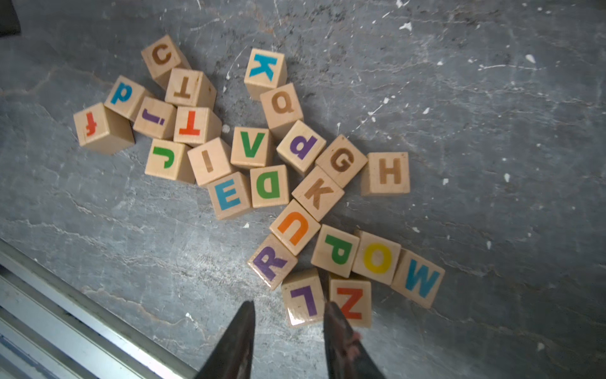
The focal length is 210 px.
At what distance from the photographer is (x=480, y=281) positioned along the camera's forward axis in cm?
17.7

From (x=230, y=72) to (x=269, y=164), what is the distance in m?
0.104

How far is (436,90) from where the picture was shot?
19.6cm

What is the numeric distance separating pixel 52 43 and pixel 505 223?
48.8cm

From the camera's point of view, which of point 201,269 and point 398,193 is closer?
point 398,193

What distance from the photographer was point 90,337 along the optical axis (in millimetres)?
200

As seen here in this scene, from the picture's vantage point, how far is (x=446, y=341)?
174 mm

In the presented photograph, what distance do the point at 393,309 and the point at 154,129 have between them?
0.818 feet

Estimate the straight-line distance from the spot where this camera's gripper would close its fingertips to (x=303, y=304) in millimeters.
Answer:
69

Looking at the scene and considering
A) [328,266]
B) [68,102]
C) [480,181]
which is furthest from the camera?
[68,102]

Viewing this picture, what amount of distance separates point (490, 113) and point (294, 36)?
0.639ft

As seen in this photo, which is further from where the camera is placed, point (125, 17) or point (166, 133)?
point (125, 17)

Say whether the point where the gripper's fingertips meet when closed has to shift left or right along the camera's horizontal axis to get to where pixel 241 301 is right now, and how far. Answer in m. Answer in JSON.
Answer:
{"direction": "left", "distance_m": 0.046}

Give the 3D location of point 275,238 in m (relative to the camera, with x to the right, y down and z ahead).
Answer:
(-0.014, 0.035, 0.165)

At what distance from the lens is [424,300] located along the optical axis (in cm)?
15.2

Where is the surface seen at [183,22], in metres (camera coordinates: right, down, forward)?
(-0.115, -0.166, 0.225)

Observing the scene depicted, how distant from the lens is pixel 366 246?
0.158 meters

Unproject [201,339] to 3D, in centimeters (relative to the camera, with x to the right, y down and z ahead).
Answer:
(-8.1, 12.6, 19.0)

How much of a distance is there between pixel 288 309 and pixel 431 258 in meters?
0.128

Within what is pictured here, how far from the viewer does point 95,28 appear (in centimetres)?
23.5

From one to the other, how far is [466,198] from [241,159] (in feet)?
0.645

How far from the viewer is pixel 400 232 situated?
18.6cm

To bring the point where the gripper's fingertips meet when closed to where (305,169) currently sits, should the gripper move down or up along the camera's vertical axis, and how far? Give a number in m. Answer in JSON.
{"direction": "up", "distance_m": 0.066}

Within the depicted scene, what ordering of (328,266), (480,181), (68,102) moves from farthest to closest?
1. (68,102)
2. (480,181)
3. (328,266)

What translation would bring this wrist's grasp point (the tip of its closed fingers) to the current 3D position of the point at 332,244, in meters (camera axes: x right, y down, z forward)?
(0.029, -0.012, 0.065)

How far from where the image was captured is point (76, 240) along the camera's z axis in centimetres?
21.0

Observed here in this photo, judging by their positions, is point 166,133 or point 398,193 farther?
point 166,133
